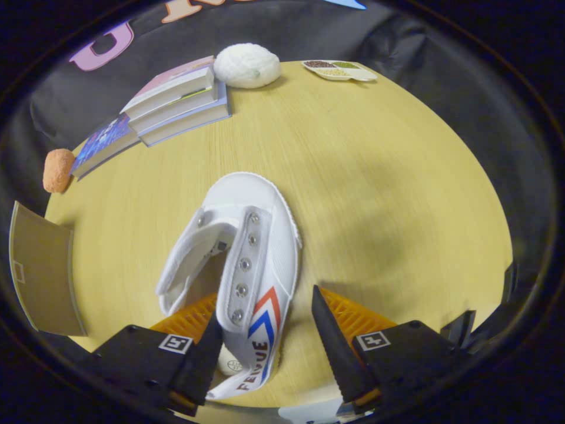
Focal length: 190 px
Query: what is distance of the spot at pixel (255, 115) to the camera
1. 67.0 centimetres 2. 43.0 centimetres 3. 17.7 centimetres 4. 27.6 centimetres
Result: 4.
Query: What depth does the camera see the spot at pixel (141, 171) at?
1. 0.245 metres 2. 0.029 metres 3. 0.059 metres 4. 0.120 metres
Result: 1.
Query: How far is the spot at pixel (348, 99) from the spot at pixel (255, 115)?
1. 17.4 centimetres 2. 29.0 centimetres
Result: 1.
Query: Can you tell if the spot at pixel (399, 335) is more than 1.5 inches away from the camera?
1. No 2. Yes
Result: 2.
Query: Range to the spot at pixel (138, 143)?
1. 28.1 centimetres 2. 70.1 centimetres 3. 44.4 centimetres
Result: 1.
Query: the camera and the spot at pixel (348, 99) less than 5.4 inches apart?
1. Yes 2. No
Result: 2.
